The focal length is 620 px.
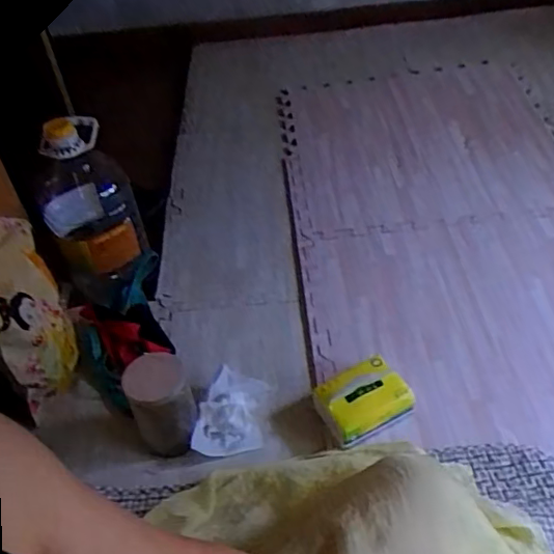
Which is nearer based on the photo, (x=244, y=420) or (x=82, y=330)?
(x=244, y=420)

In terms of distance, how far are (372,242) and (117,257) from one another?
0.465 meters

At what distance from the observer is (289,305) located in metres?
1.103

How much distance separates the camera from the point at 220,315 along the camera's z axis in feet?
3.591

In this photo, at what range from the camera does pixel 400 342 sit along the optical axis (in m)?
1.006

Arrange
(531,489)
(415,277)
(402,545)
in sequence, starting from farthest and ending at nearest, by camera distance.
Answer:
(415,277)
(531,489)
(402,545)

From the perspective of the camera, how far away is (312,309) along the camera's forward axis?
3.504 ft

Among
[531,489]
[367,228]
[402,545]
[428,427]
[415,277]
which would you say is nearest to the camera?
[402,545]

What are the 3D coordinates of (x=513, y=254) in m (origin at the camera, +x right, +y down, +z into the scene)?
(0.432, -0.041, 1.125)

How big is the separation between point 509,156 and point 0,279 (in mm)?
1066

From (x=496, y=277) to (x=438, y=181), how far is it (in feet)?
0.831

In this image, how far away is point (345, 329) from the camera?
101.0 centimetres

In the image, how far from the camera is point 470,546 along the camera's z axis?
560 millimetres

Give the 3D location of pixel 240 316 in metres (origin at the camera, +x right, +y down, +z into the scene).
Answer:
(-0.065, 0.070, 1.087)

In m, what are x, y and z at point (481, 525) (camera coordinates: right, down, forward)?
(0.196, 0.238, 0.584)

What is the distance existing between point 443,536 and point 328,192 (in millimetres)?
862

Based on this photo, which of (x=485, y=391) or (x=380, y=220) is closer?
(x=485, y=391)

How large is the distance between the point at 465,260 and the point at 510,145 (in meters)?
0.408

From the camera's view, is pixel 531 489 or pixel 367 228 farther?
pixel 367 228

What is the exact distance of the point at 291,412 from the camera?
916 mm

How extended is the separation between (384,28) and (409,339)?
129.6cm

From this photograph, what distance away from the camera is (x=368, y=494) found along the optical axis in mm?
575

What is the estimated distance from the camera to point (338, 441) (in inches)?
33.66
